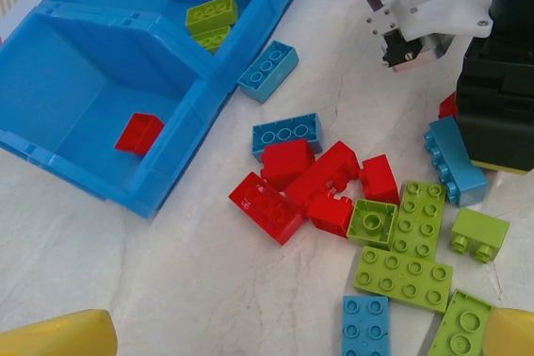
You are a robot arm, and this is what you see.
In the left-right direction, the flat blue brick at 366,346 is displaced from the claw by 4.6 cm right.
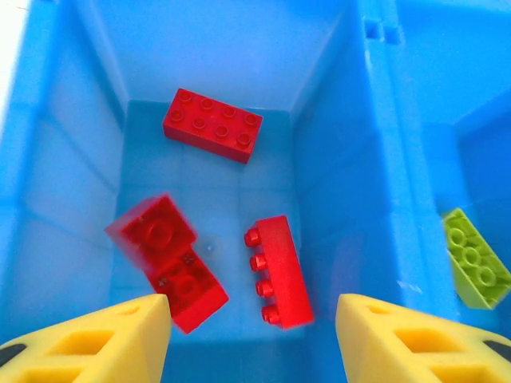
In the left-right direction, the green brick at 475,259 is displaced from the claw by 15.8 cm right.
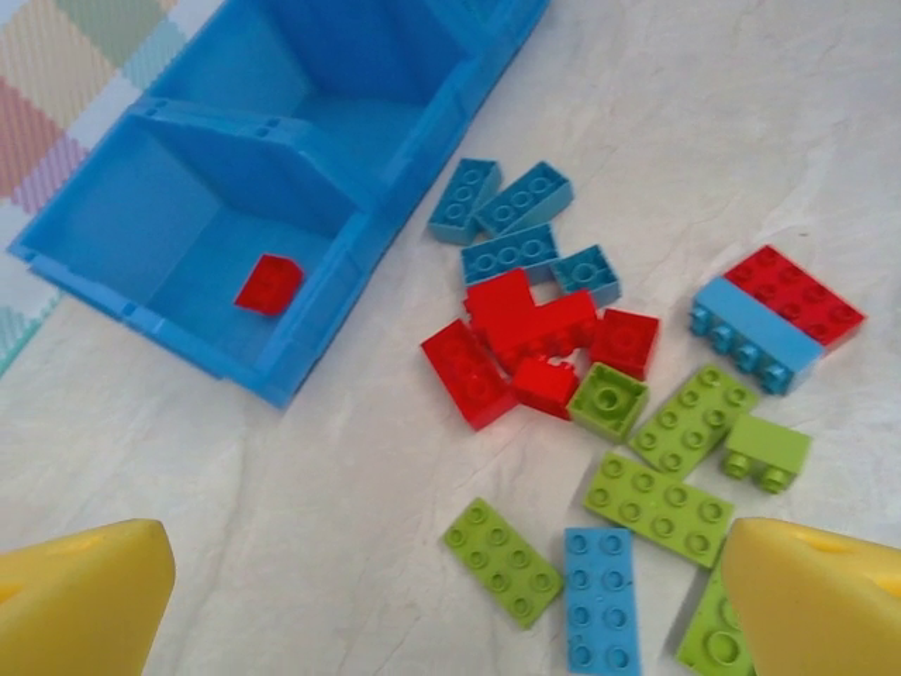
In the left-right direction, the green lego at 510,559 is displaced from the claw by 3.4 cm right.
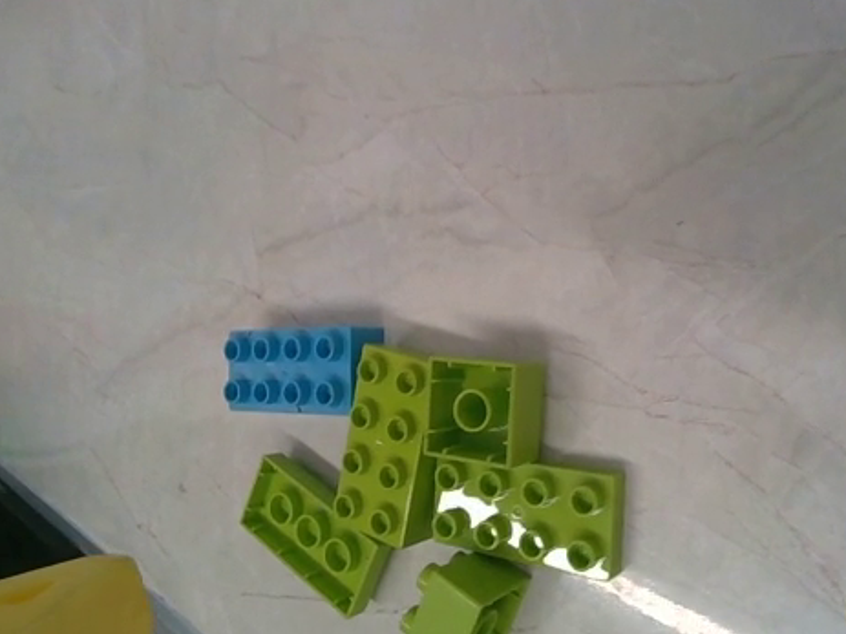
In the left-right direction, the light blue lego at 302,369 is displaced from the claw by 6.9 cm left.
